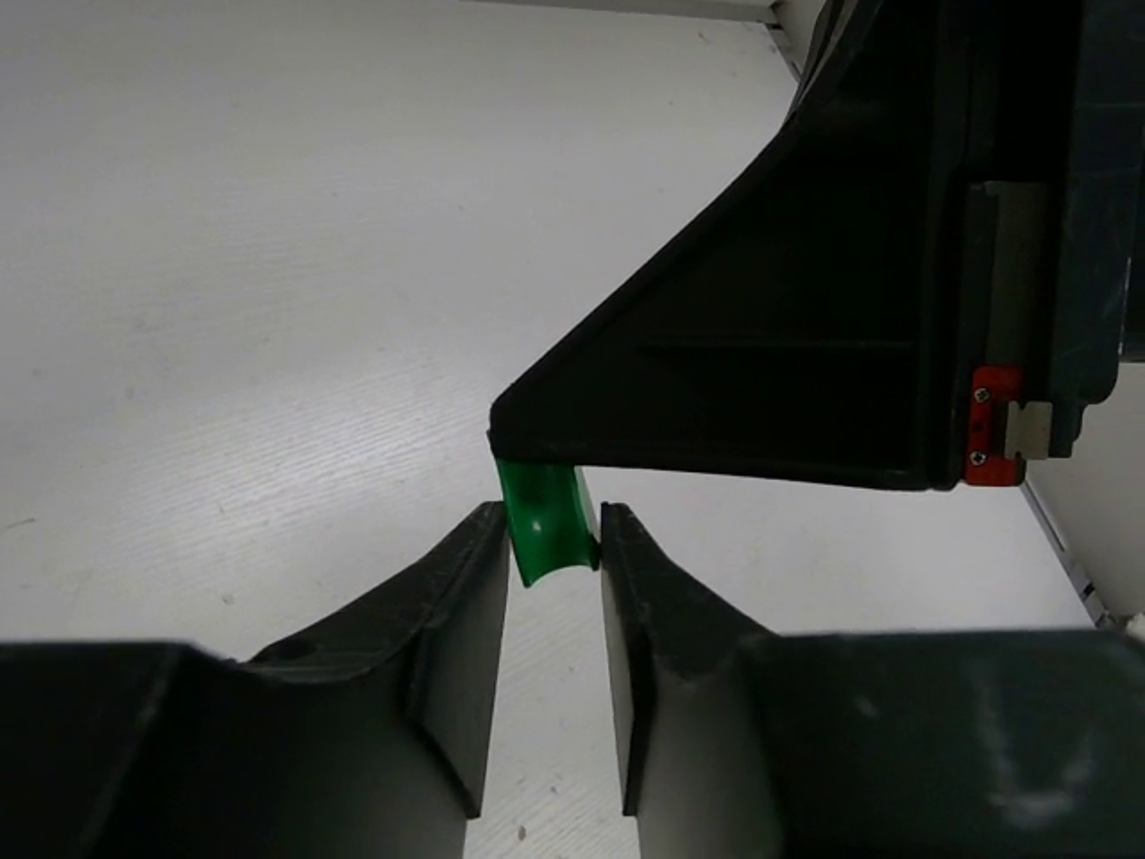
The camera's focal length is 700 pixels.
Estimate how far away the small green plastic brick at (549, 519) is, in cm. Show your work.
True size ≈ 2.2 cm
Opposite edges: (537, 465), (560, 568)
Size in pixels = √((560 − 537)² + (568 − 465)²) = 106 px
Depth = focal length × true size / size in pixels = 700 × 2.2 / 106 = 14.5 cm
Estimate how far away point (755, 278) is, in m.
0.129
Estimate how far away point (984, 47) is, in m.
0.108
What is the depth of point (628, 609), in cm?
8.9
